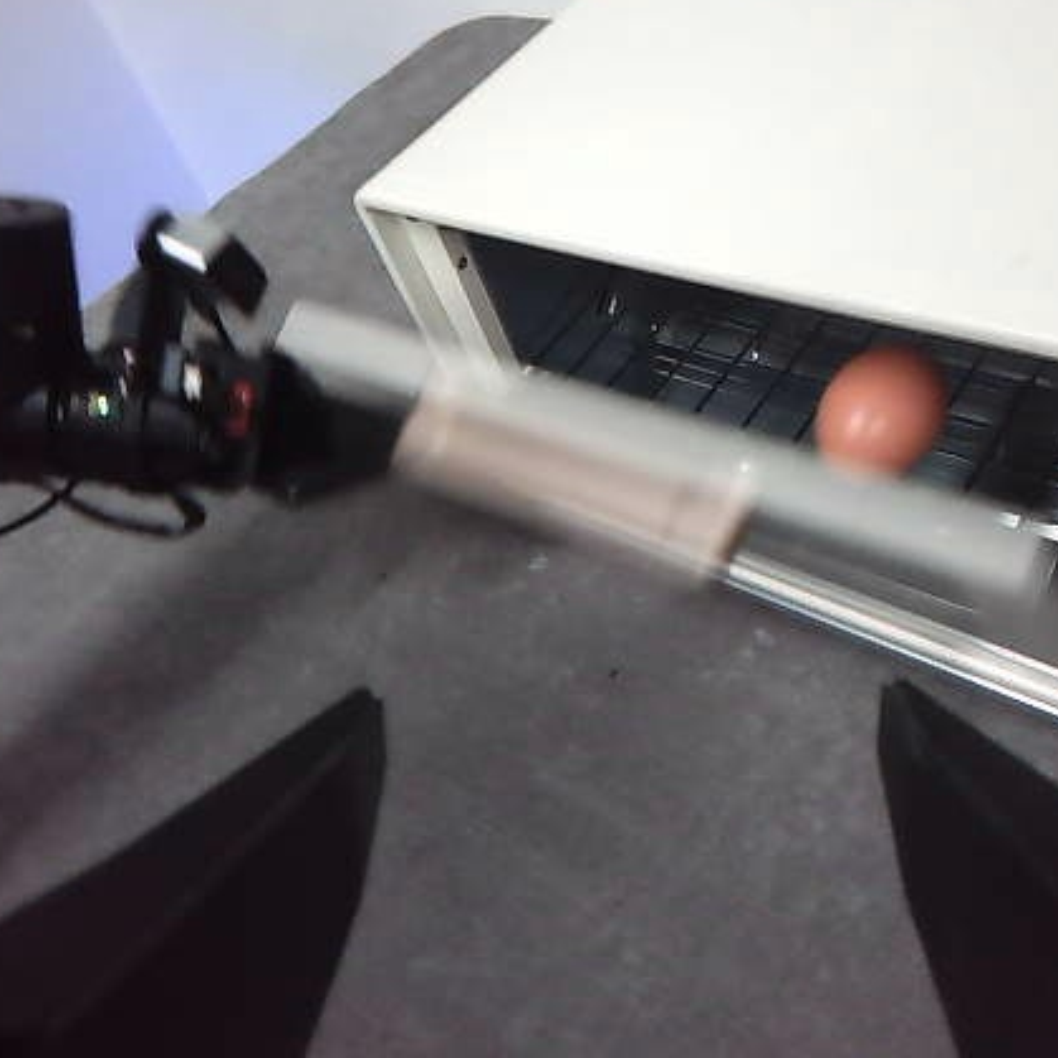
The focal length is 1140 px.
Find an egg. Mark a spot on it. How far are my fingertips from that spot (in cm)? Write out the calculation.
Where the fingertips would meet: pixel (637, 721), depth ≈ 12.3 cm
Egg: pixel (879, 412), depth ≈ 42.7 cm
Forward = object depth - fingertip depth = 42.7 - 12.3 = 30.4 cm
Right of the fingertips ≈ 9.3 cm
Down from the fingertips ≈ -4.3 cm
Straight-line distance = √(forward² + right² + down²) = √(30.4² + 9.3² + (-4.3)²) = 32.1 cm
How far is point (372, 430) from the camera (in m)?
0.47
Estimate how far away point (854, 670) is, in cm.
47.5
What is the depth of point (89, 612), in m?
0.62
